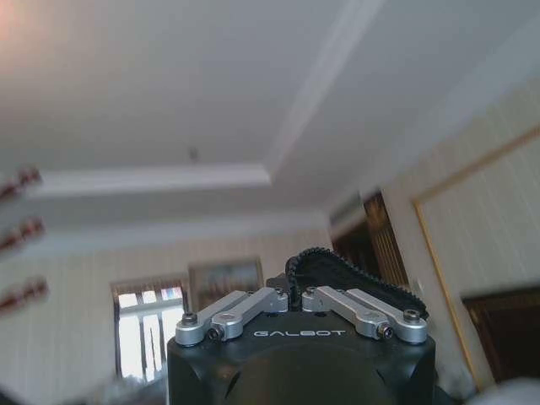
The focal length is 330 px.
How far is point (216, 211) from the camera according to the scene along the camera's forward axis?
3.601 meters

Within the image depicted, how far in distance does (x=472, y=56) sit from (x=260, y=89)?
50.75 inches

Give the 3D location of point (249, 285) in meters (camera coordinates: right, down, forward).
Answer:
(-0.253, 0.871, 3.698)

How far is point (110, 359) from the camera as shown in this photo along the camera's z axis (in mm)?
3076

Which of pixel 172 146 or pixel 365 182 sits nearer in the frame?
pixel 172 146

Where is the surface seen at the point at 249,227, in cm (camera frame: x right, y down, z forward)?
(-26.8, 23.8, 392.5)

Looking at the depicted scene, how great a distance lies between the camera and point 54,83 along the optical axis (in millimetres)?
1723

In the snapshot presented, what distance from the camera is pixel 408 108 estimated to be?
2.391 m

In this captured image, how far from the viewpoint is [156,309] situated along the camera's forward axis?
10.851 feet

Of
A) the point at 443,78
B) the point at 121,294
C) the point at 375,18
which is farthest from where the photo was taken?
the point at 121,294

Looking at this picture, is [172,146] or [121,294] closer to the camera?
[172,146]

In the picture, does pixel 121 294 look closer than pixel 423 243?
No

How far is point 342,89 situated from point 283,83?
36.4 centimetres

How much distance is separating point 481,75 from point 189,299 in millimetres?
3137

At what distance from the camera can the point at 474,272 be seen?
7.386 ft

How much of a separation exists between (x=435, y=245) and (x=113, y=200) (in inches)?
105.71

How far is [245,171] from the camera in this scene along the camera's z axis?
9.956 ft

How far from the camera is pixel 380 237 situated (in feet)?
10.421

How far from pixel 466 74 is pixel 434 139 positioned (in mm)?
502

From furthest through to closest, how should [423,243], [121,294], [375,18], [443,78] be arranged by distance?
[121,294] → [423,243] → [443,78] → [375,18]

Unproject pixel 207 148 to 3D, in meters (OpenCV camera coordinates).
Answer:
(-0.509, -0.457, 2.609)

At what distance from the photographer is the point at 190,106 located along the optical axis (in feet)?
6.876

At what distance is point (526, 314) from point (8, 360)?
393.9cm
